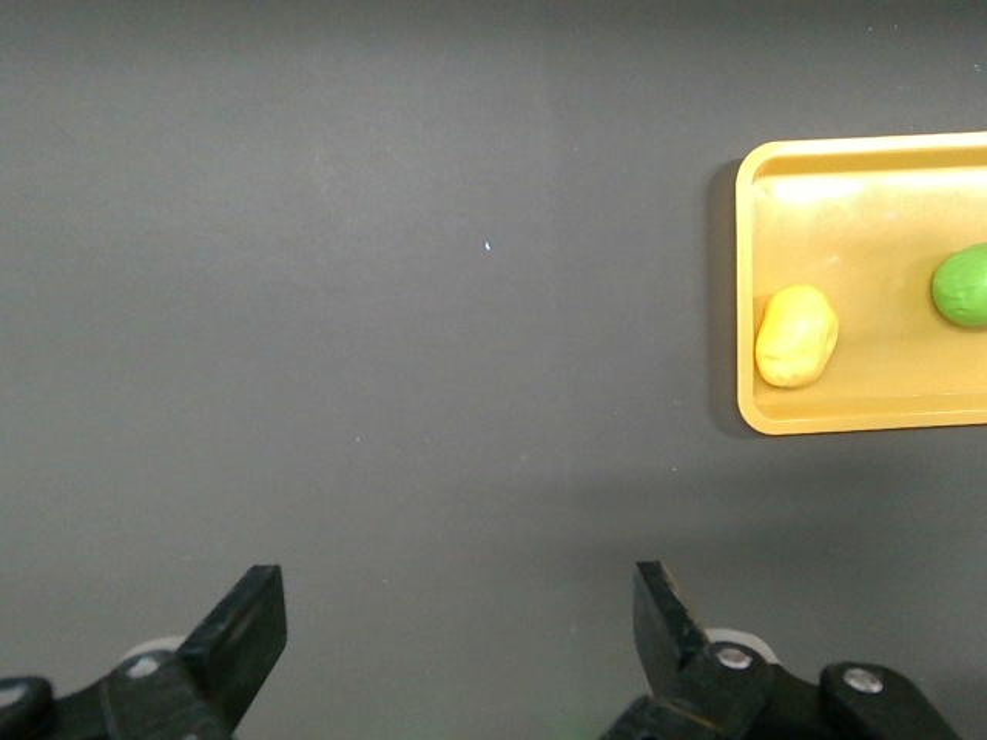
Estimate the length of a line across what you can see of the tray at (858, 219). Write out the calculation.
True span ≈ 26.2 cm
Edges: (861, 138), (863, 428)
Span in pixels = sqrt((863 - 861)^2 + (428 - 138)^2) = 290 px
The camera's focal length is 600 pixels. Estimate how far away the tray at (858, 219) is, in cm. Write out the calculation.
Depth = focal length * true span / span in pixels = 600 * 26.2 / 290 = 54.2 cm
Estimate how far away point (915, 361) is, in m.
0.57
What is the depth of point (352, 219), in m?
0.55
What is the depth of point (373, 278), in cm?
56.0
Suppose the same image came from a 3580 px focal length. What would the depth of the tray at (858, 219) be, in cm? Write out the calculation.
Depth = focal length * true span / span in pixels = 3580 * 26.2 / 290 = 323.4 cm
